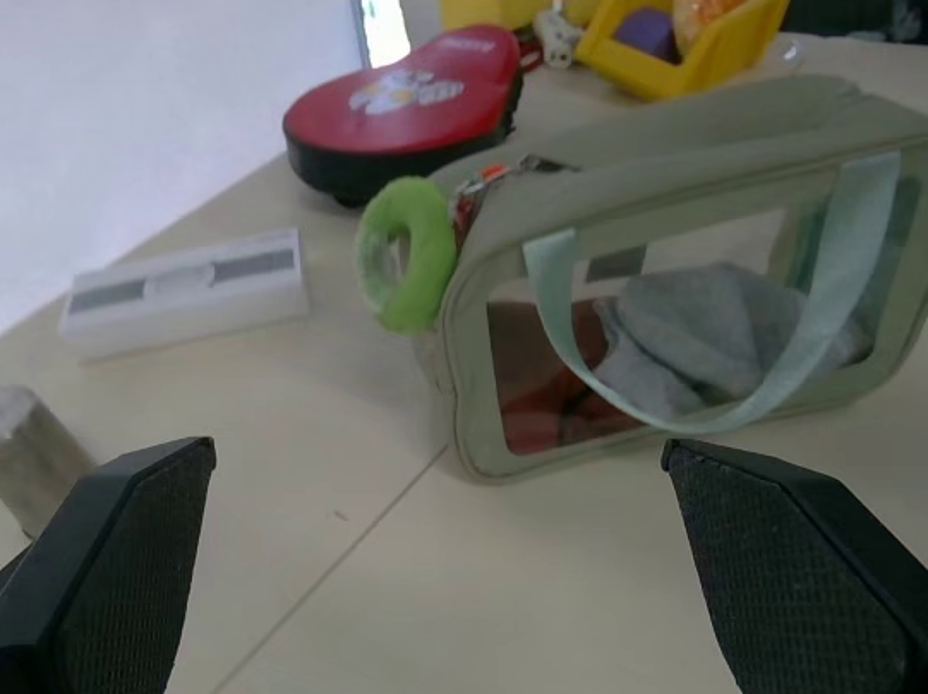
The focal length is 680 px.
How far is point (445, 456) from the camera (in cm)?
38.8
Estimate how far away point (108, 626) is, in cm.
6.8
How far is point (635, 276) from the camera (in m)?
0.35
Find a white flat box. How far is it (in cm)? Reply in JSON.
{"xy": [186, 290], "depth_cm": 49.3}
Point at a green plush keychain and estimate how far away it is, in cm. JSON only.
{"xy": [407, 252], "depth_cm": 30.8}
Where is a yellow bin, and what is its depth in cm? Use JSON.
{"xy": [681, 40], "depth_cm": 59.2}
